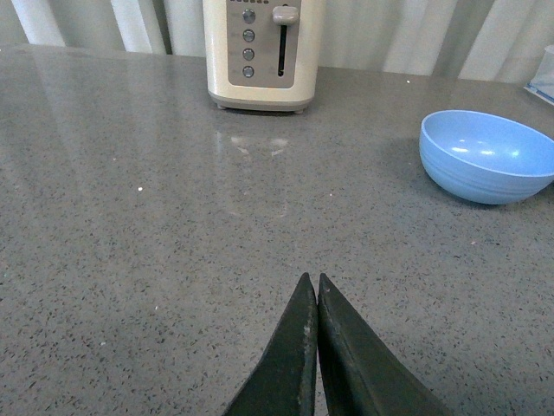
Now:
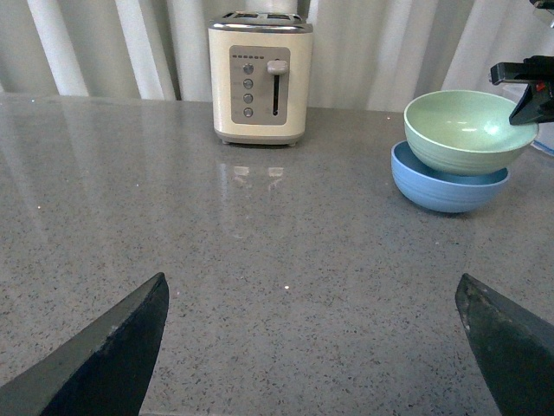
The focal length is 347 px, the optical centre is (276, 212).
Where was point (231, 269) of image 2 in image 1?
[224, 275]
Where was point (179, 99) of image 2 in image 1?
[170, 53]
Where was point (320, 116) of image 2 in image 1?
[331, 78]
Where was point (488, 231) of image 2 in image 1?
[533, 229]
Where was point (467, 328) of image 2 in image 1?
on the gripper
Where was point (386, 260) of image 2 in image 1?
[414, 265]
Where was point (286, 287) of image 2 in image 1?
hidden
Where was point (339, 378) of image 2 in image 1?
out of view
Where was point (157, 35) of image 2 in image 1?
out of view
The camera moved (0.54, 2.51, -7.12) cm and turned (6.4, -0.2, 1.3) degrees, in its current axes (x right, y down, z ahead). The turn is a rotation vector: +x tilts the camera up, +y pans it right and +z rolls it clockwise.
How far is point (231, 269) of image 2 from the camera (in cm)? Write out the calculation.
Match in image 1: (224, 275)
Lens distortion: small
Corrected for the turn = (224, 275) rotated by (-6.4, 0.2, -1.3) degrees = (226, 317)
Disparity in y = 317 − 269 = 48 px
Pixels from centre = 317 − 212 = 105 px
Depth = (focal length × move down − pixels from centre × move ahead) / disparity = (347 × 2.51 − 105 × (-7.12)) / 48 = (870.97 − (-747.6)) / 48 = 1618.57 / 48 = 33.7 cm
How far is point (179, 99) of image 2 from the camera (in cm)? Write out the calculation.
Match in image 1: (170, 53)
Lens distortion: small
Corrected for the turn = (170, 53) rotated by (-6.4, 0.2, -1.3) degrees = (173, 100)
Disparity in x = 173 − 179 = -6 px, too small to triangulate
Depth by eye ≈ 84.2 cm
